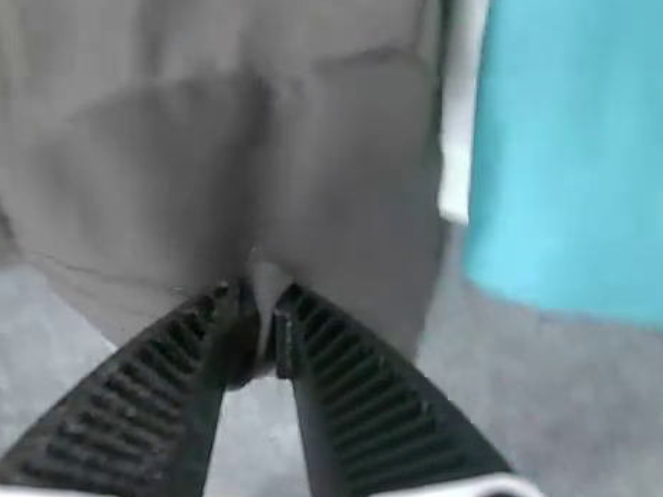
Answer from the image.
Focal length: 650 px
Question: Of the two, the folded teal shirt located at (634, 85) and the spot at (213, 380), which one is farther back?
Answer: folded teal shirt located at (634, 85)

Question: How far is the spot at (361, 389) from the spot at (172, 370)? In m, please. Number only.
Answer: 0.030

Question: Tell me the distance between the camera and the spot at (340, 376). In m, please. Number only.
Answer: 0.108

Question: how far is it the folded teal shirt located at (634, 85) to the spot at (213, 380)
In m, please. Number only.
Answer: 0.152

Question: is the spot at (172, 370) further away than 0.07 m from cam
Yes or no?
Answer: yes

